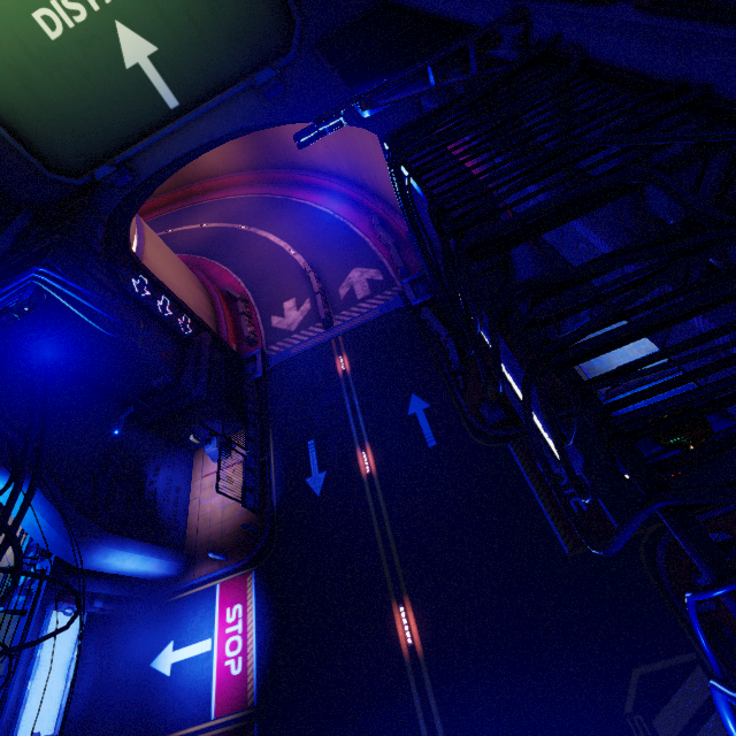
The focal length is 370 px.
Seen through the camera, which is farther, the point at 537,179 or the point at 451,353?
the point at 451,353

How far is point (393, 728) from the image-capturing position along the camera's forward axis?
1117 centimetres

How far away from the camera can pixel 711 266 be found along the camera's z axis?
14.5 ft

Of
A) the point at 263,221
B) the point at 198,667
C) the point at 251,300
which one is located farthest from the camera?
the point at 263,221

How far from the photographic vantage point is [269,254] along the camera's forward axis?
101 feet

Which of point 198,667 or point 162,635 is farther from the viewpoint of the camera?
point 162,635

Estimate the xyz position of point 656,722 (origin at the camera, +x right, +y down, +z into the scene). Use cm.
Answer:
(734, 905, 938)

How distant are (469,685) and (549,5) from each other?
15372 mm

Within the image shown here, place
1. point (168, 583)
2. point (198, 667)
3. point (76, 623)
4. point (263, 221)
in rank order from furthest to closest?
1. point (263, 221)
2. point (168, 583)
3. point (198, 667)
4. point (76, 623)

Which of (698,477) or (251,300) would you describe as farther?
(251,300)

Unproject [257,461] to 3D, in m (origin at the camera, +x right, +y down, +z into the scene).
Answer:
(-5.50, 4.65, 18.25)

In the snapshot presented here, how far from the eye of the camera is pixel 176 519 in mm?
17594

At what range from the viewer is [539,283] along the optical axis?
2.40 meters

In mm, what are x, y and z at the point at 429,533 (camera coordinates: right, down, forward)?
(2329, 6247, 13930)

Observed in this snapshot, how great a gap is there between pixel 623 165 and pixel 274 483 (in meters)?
17.8

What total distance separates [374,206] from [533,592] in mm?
24650

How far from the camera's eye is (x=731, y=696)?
1484mm

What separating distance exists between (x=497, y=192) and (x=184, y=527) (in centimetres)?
1917

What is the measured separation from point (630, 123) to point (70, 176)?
12.8 m

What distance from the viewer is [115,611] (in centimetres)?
1544

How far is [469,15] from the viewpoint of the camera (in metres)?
5.82

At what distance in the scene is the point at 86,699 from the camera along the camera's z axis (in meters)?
13.5

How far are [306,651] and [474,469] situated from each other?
355 inches
